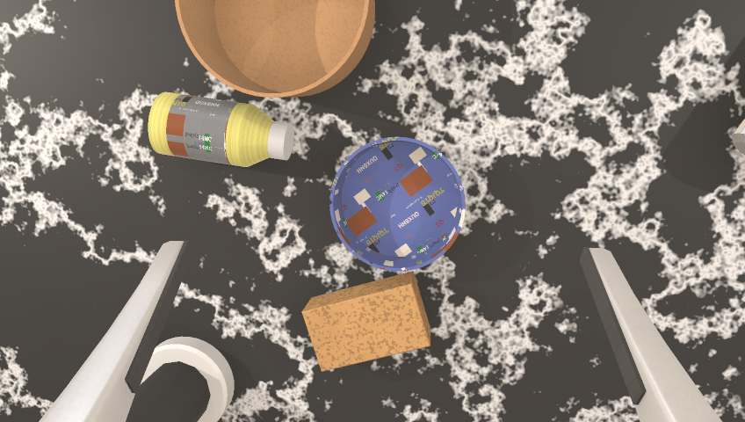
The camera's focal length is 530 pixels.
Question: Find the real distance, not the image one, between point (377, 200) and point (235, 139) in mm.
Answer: 125 millimeters.

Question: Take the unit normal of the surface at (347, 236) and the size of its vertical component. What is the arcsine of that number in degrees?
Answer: 6°.

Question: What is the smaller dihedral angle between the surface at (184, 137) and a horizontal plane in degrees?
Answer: 15°.

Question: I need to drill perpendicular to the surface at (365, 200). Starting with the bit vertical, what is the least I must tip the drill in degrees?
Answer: 0°.

